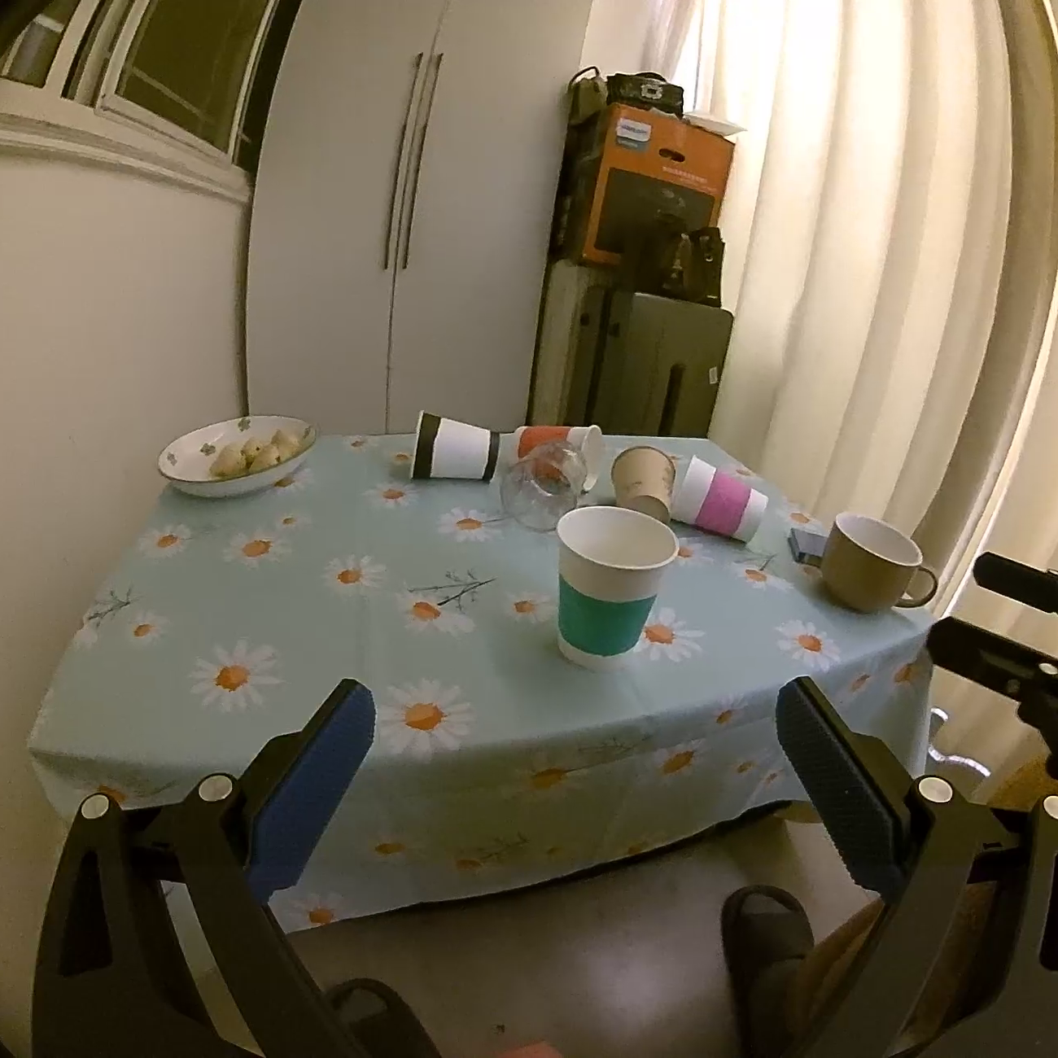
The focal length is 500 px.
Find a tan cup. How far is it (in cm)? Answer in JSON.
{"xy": [872, 560], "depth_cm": 39.8}
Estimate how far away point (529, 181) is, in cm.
133.7
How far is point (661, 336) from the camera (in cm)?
125.5
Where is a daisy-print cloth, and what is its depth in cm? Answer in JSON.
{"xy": [515, 766], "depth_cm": 27.8}
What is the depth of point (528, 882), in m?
0.387
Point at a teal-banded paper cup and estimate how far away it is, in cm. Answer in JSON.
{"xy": [596, 604], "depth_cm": 29.8}
